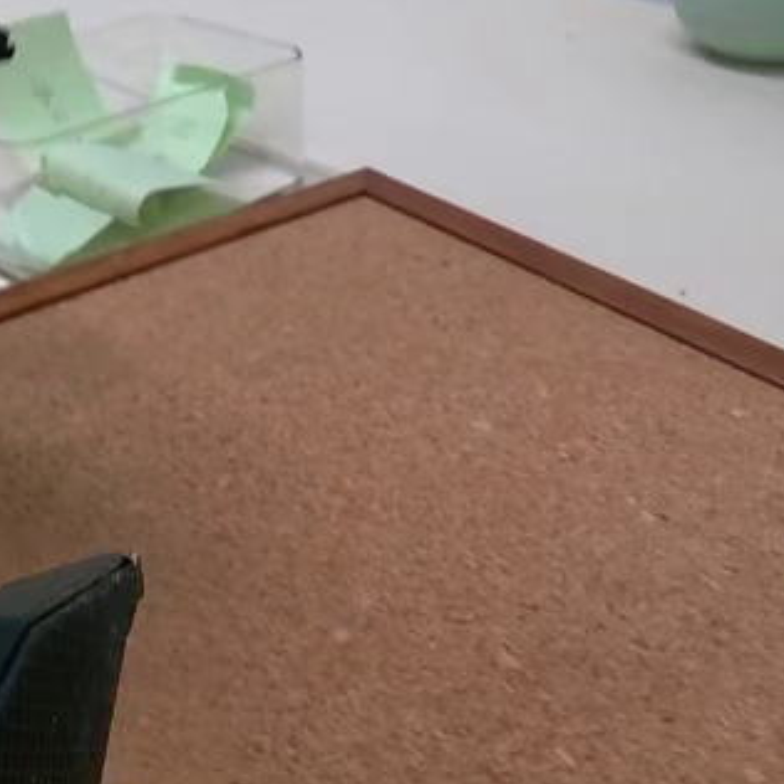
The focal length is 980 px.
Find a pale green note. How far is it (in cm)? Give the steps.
Position in the image: (43, 222)
Edge pixels: (31, 256), (58, 194)
Span in the image = √((58 − 31)² + (256 − 194)²) = 68 px
Real span ≈ 2.7 cm
Distance = focal length × real span / span in the image = 980 × 2.7 / 68 = 38.9 cm
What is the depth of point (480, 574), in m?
0.228
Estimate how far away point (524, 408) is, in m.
0.281
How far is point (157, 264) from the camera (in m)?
0.348
